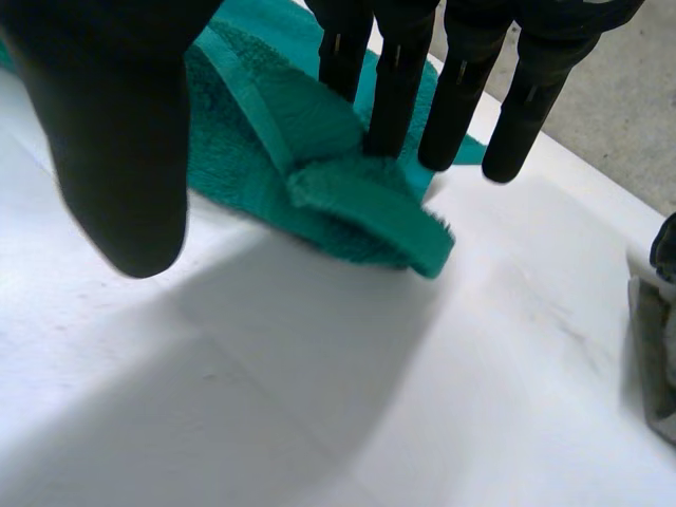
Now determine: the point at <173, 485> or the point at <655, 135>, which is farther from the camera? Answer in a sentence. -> Measured from the camera, the farther of the point at <173, 485> and the point at <655, 135> is the point at <655, 135>.
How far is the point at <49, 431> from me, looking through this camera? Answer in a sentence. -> The camera is separated from the point at <49, 431> by 10.6 cm.
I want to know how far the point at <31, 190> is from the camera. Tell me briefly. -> The scene depth at the point at <31, 190> is 15.3 cm.
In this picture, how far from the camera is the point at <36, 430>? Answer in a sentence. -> Relative to the camera, the point at <36, 430> sits at a depth of 10.5 cm.
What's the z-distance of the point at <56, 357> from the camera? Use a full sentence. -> The distance from the camera to the point at <56, 357> comes out to 11.8 cm.
